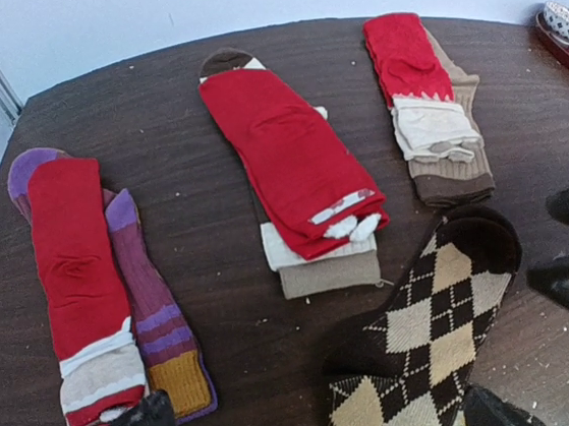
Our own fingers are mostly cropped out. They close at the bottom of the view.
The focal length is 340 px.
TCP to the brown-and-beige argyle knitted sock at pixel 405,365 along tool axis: 3.6 in.
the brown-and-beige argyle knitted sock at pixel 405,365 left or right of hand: Right.
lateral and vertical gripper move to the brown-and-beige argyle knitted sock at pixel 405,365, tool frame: Right 2.2 in and down 3.0 in.
